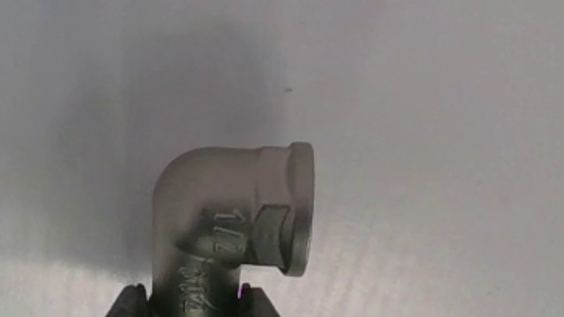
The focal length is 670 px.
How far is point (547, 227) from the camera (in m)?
0.165
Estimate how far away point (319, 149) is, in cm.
14.8
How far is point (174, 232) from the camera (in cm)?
12.8
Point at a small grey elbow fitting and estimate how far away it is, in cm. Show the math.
Pixel: (235, 193)
Edge pixels: (153, 255), (307, 258)
Size in pixels = √((307 − 153)² + (258 − 255)²) = 154 px
True size ≈ 3.0 cm
Distance = focal length × true size ÷ size in pixels = 670 × 3.0 ÷ 154 = 13.1 cm
